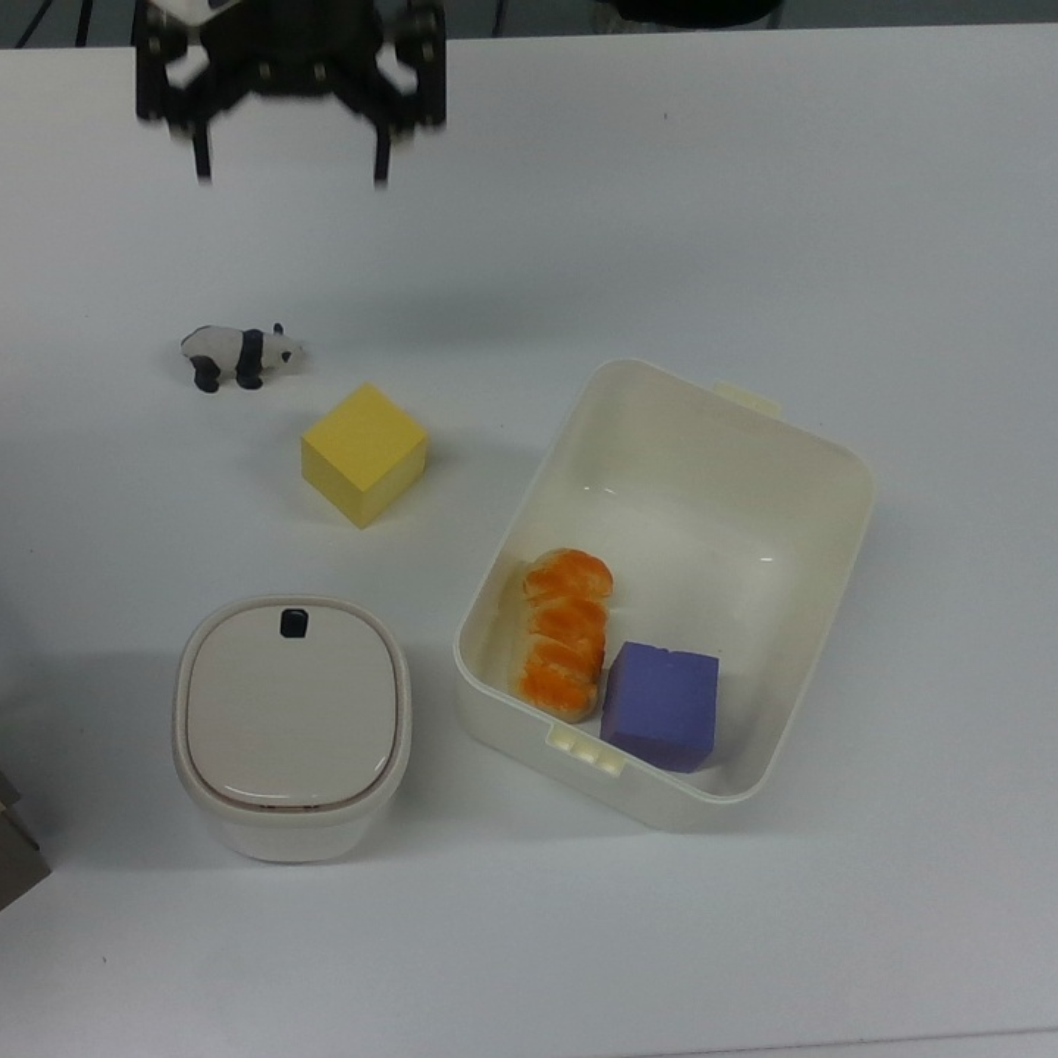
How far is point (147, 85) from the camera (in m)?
0.621
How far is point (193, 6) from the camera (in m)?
0.493
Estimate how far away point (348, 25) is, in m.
0.569
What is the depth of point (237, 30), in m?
0.566
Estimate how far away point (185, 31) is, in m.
0.600
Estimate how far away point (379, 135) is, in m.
0.657
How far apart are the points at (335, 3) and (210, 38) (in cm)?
7.3
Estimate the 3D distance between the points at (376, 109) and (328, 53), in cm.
3.8
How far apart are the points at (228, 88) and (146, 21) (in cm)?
4.7
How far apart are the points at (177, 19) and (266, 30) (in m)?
0.061
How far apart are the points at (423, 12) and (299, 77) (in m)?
0.065
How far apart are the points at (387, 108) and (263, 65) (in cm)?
7.0
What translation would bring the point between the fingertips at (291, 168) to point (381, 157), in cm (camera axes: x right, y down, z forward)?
4.7, 0.1, -2.3
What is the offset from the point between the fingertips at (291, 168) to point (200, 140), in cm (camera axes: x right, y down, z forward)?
-4.3, -0.4, -3.6
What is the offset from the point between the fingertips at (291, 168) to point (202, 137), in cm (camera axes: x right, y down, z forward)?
-4.2, -0.5, -3.7
